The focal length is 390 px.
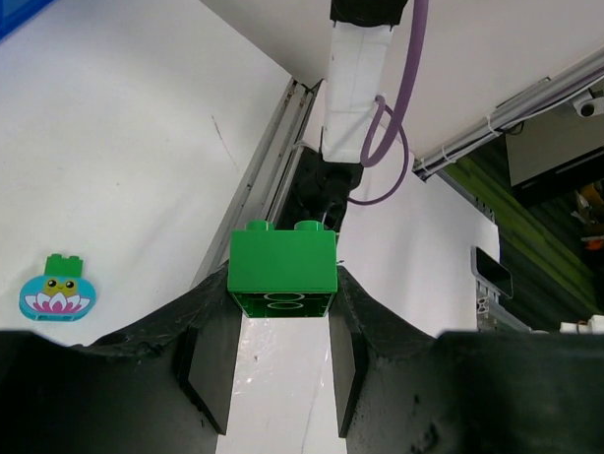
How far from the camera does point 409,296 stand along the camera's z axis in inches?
28.05

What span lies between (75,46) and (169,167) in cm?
20.0

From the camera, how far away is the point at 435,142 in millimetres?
849

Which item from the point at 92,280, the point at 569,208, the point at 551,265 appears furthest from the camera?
the point at 569,208

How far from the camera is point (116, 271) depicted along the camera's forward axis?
43.5 centimetres

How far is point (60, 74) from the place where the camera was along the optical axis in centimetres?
48.1

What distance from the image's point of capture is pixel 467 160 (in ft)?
9.98

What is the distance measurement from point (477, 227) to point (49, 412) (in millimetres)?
1025

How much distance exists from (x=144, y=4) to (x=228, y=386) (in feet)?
2.17

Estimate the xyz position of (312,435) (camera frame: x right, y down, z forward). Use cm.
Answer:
(1.3, 27.3, 50.2)

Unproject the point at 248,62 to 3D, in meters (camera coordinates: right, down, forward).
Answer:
(-0.097, -0.296, 0.694)

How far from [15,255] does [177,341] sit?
40.8 centimetres

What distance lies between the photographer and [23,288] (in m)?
0.35

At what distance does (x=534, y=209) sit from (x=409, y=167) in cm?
317.6

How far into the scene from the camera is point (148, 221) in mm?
478

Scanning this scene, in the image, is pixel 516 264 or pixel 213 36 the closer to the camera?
pixel 213 36

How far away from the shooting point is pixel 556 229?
11.742 feet

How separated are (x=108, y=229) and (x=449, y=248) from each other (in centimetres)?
67.8

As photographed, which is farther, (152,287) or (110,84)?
(110,84)

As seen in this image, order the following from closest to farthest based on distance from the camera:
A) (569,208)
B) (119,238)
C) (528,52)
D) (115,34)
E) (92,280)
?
1. (92,280)
2. (119,238)
3. (115,34)
4. (528,52)
5. (569,208)

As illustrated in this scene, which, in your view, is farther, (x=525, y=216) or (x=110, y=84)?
(x=525, y=216)

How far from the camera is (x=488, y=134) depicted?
75.6 centimetres

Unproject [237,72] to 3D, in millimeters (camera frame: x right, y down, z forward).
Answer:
(-112, -267, 667)
